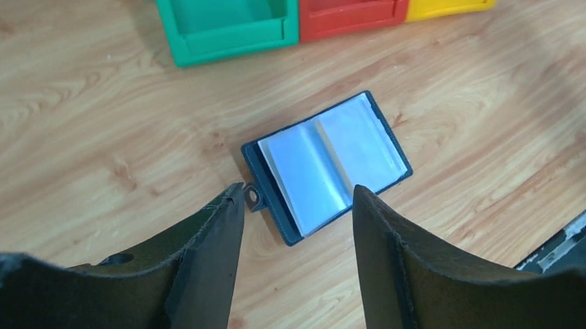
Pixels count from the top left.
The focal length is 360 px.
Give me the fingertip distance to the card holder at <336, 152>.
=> 8.2 in.
